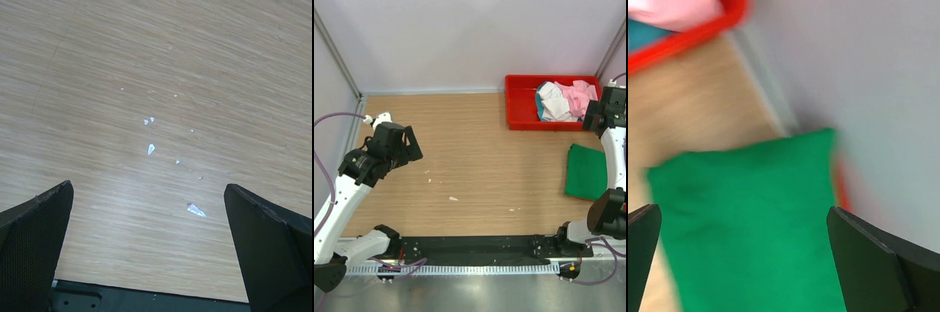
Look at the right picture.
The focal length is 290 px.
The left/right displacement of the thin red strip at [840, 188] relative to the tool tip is 12.1 cm to the right.
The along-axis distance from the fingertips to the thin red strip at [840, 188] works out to 14.6 cm.
